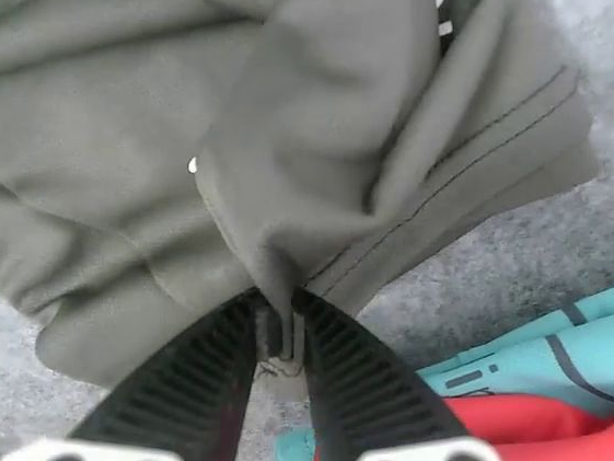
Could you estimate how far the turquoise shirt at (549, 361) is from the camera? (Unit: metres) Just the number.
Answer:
0.152
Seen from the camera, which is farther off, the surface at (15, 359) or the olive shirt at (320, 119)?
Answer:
surface at (15, 359)
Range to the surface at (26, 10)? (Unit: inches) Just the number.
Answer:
5.4
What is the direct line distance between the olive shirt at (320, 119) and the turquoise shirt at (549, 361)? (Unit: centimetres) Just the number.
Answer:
10.2
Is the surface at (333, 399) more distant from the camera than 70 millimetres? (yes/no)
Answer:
Yes.
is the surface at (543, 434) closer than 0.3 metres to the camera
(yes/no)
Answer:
Yes.
